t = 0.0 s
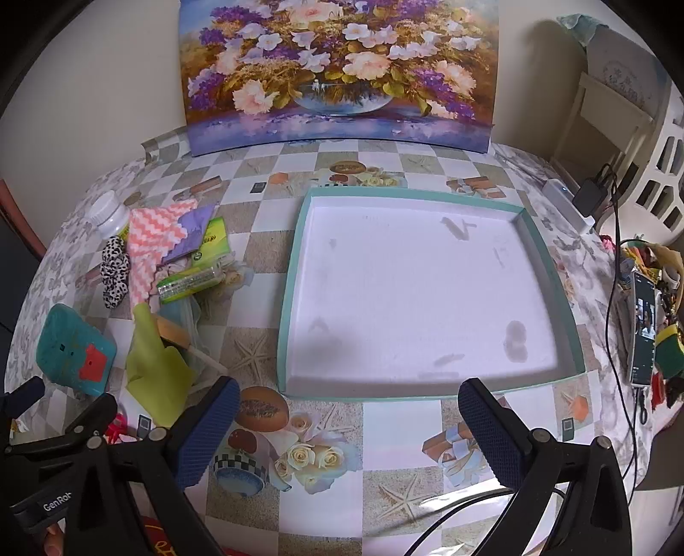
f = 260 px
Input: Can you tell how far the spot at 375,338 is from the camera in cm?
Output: 22.8 cm
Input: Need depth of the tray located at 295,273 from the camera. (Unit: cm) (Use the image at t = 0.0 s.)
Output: 23.8 cm
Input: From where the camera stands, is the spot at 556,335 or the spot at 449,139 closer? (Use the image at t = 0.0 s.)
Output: the spot at 556,335
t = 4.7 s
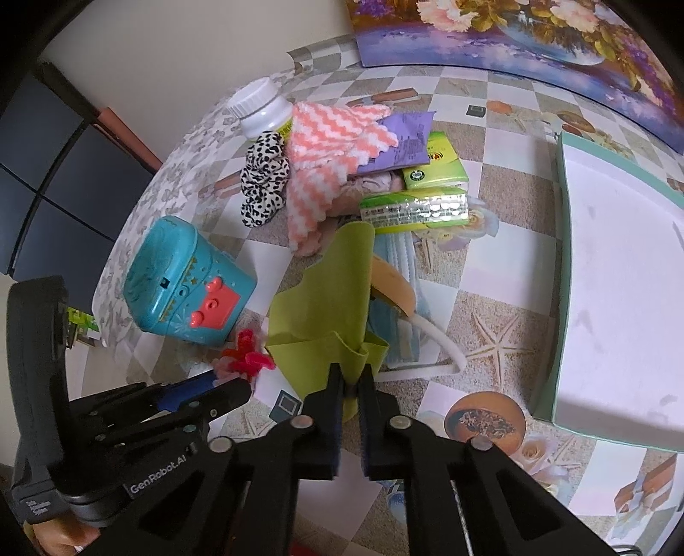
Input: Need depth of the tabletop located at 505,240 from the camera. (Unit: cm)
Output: 15.7 cm
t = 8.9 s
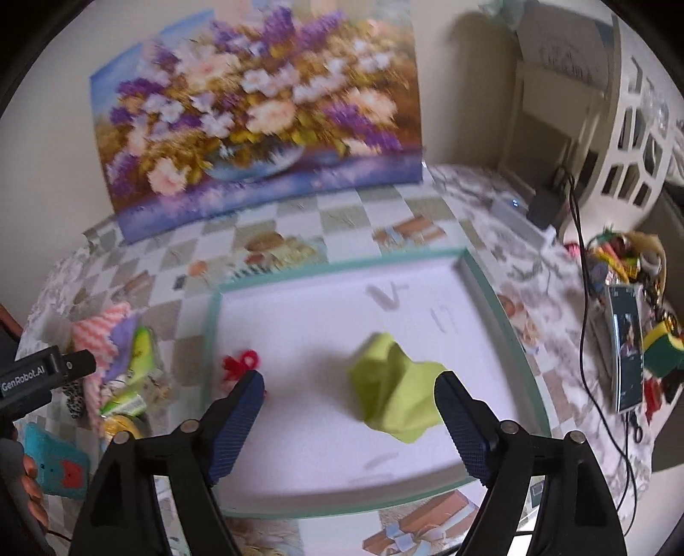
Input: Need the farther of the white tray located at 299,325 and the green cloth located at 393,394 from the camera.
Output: the white tray
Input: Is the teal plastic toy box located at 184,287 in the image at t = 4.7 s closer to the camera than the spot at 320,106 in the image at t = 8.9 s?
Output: yes
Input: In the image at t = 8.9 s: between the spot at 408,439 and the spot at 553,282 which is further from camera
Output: the spot at 553,282
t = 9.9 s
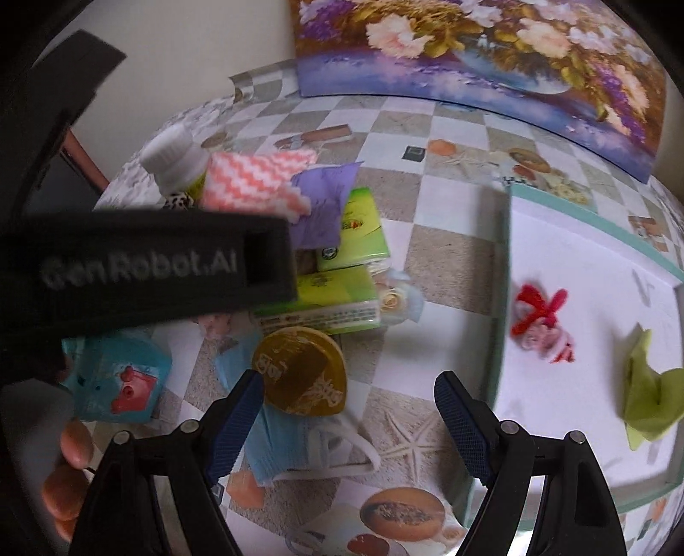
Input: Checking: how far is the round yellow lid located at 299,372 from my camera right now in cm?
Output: 11.8 cm
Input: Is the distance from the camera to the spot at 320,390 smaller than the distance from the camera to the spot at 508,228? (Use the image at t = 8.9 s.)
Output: yes
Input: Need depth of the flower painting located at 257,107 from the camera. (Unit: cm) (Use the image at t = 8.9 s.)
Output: 30.4 cm
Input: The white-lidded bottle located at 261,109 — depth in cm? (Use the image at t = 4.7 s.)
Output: 18.5 cm
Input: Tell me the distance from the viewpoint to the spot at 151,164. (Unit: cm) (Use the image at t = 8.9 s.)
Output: 31.3 cm
